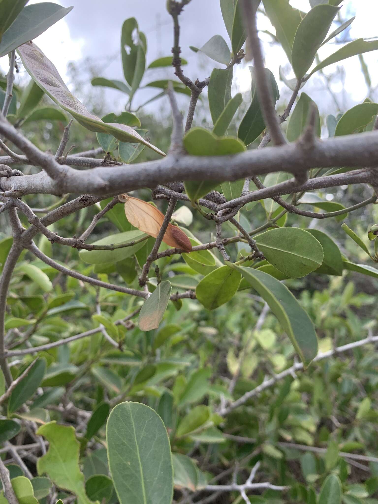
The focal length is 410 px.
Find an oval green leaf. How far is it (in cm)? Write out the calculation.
Pixel: (67, 98)
Endpoints: (17, 49), (164, 155)
Size in the image = sqrt((164 - 17)^2 + (155 - 49)^2) = 181 px
Real size: about 7.0 cm
Depth = focal length * real size / size in the image = 410 * 7.0 / 181 = 15.9 cm
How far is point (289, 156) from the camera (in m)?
0.104
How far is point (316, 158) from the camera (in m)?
0.103
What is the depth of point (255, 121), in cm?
17.1
